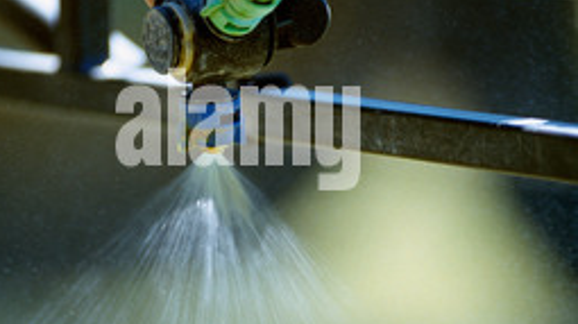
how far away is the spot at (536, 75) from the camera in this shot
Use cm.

I'd say 93.8 centimetres.

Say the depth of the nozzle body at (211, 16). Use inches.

Depth: 27.7 inches.

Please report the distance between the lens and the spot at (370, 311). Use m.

Its depth is about 0.989 metres.

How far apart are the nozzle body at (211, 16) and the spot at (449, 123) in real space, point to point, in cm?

Around 9.6 centimetres.

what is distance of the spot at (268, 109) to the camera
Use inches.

It's 31.0 inches away.

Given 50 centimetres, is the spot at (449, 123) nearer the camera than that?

no

